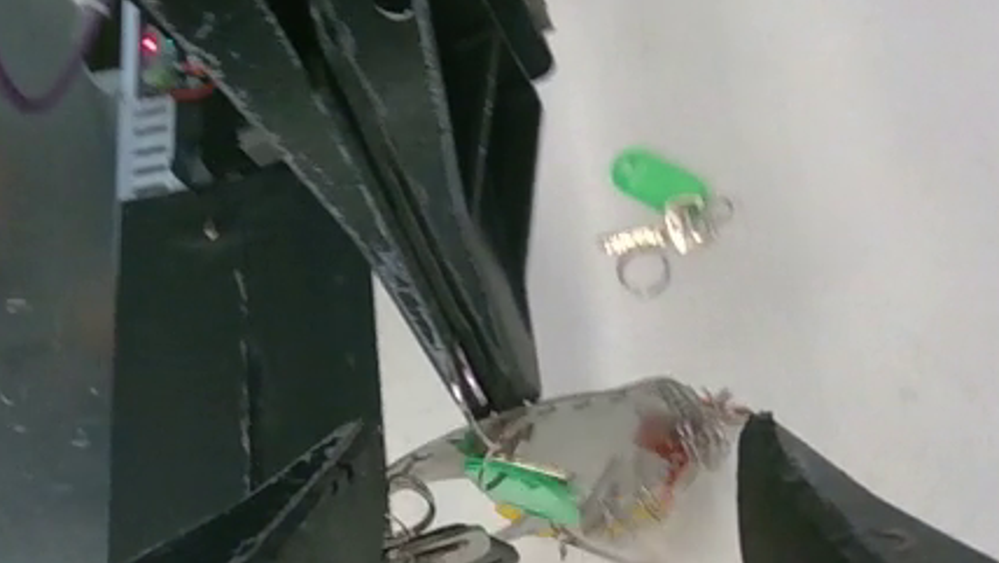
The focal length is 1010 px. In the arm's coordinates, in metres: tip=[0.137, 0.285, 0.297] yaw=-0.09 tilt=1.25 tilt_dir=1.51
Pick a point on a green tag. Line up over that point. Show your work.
Green tag: pixel (514, 487)
Where the gripper would land: (598, 522)
Offset right in the image ≈ -0.015 m
Offset up in the image ≈ 0.005 m
Image right, in the arm's axes = (cos(yaw), sin(yaw)) = (cos(-0.09), sin(-0.09)) = (0.996, -0.090)
Image up, in the arm's axes = (-sin(yaw), cos(yaw)) = (0.090, 0.996)
Move = offset right * image right + offset up * image up = -0.015 * (0.996, -0.090) + 0.005 * (0.090, 0.996) = (-0.014, 0.006) m
Target = tip + move = (0.137, 0.285) + (-0.014, 0.006) = (0.123, 0.291) m
Distance to move = sqrt((-0.014)^2 + 0.006^2) = 0.015 m
Lined up before the move (within 0.02 m)? 0.015 < 0.02, so yes
